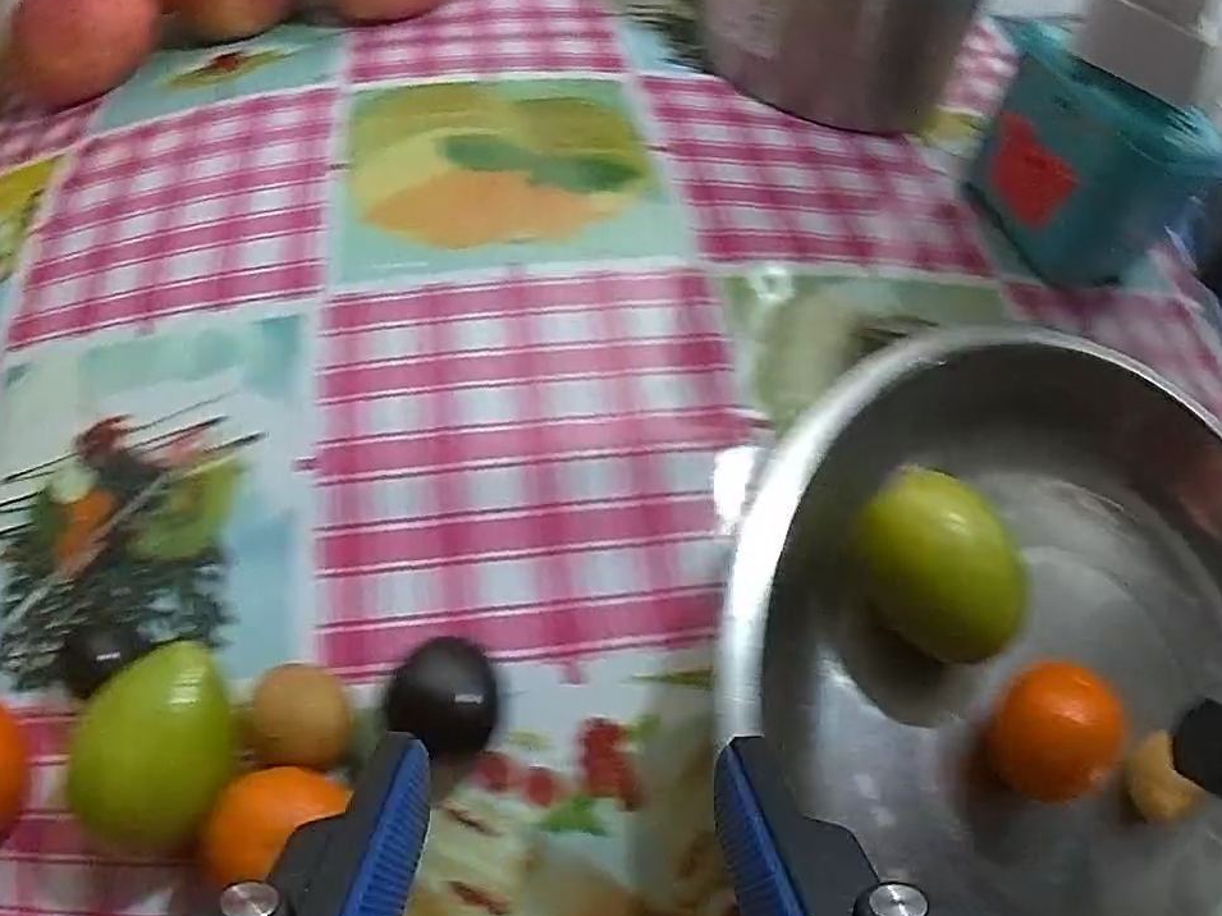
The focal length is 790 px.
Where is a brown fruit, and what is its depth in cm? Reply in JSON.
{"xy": [296, 717], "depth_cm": 16.2}
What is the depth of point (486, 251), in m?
0.24
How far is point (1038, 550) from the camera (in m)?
0.21
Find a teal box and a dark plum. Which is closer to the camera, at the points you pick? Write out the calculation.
Teal box: at (1095, 183), depth ≈ 21.5 cm
Dark plum: at (439, 695), depth ≈ 16.5 cm
Compare the depths: 16.5 < 21.5
Answer: dark plum
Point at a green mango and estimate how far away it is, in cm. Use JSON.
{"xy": [151, 749], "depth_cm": 14.1}
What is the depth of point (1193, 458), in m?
0.20
